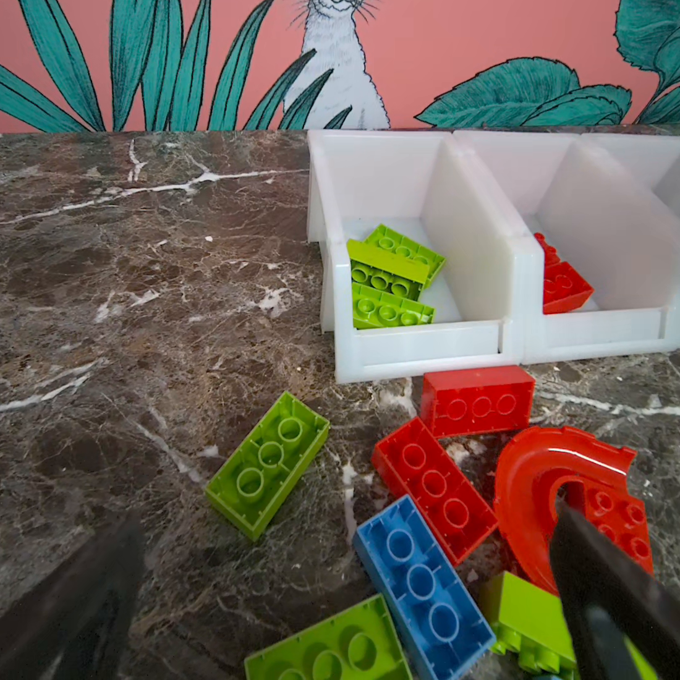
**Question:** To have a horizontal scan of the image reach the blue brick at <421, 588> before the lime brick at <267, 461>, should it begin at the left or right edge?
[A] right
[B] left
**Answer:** A

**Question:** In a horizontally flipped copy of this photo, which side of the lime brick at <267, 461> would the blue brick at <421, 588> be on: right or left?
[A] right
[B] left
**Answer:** B

